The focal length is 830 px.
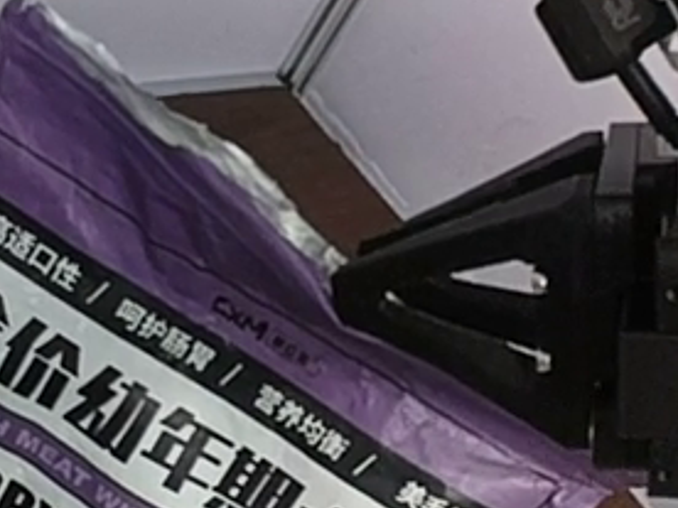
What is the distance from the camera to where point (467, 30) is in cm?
81.9

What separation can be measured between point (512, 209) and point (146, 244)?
0.369 ft

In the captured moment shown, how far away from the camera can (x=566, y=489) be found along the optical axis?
0.820 feet

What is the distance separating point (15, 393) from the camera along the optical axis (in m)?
0.257

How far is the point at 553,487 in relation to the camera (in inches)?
9.83

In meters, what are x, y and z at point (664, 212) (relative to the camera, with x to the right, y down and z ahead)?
(0.072, -0.009, 0.174)

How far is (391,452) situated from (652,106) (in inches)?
5.09

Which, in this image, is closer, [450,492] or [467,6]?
[450,492]

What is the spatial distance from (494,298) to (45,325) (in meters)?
0.139

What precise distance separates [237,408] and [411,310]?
6.6 centimetres

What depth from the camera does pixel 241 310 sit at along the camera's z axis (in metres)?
0.246

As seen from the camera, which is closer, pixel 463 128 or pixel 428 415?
pixel 428 415

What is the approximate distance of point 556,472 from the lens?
0.247 m

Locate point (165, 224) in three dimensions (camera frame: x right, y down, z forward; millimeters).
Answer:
(-52, -9, 243)

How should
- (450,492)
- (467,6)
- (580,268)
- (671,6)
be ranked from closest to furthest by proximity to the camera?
(671,6), (580,268), (450,492), (467,6)

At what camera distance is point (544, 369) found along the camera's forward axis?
20.4cm

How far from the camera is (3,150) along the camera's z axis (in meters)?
0.245

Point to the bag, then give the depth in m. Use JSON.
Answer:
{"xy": [205, 467], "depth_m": 0.255}
